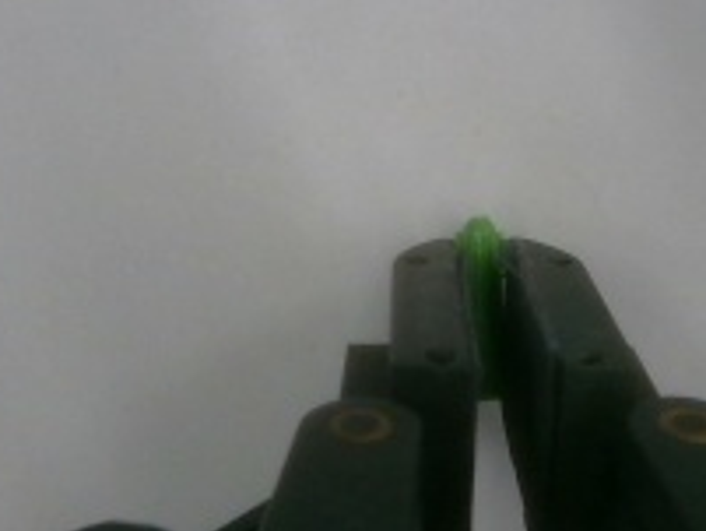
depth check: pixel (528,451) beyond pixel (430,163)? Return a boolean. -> false
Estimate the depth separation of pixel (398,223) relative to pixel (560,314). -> Around 3.9 centimetres, I think.
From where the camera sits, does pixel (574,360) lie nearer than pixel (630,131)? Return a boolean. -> true
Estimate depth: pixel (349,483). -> It's about 6.1 centimetres away.
